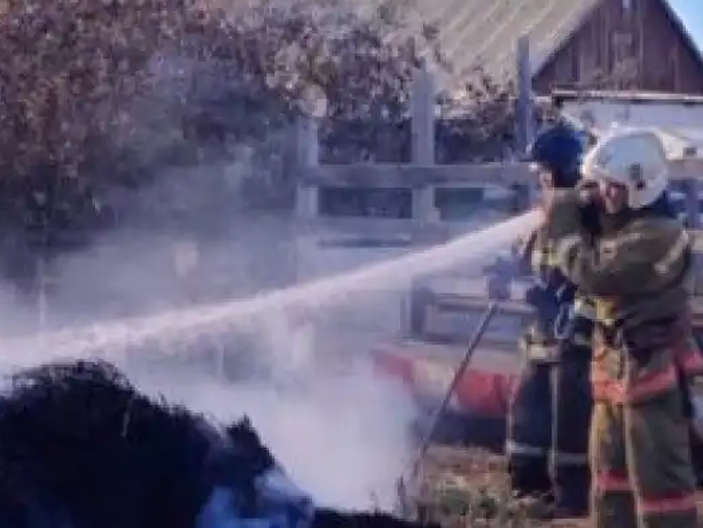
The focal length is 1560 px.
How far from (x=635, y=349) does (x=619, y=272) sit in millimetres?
293

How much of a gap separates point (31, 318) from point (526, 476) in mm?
4051

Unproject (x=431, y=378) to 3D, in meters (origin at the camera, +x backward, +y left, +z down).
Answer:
(-8.83, -0.45, 0.65)

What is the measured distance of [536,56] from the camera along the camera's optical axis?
24492mm

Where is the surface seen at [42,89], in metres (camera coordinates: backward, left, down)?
(-9.84, 1.96, -1.11)

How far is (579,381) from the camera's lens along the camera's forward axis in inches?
268

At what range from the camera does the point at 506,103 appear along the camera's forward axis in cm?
1389

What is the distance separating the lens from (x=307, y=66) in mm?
11666

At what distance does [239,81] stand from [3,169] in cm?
167

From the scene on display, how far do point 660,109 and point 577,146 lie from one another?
47.6 ft

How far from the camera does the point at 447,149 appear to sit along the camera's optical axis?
1371 cm

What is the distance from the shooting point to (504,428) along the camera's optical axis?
8512mm

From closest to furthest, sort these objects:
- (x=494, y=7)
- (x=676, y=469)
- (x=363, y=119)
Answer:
1. (x=676, y=469)
2. (x=363, y=119)
3. (x=494, y=7)

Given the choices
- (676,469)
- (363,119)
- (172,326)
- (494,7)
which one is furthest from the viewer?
(494,7)

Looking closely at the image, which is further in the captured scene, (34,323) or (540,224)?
(34,323)

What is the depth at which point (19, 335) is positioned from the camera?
9586 millimetres

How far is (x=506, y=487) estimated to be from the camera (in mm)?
7473

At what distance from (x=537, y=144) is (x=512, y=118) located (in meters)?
7.02

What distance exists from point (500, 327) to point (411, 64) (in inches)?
159

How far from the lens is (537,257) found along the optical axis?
670 cm

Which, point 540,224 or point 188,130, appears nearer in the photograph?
point 540,224

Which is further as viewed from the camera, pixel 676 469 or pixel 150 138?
pixel 150 138

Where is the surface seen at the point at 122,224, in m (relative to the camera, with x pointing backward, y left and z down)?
(-10.36, 1.53, -0.26)
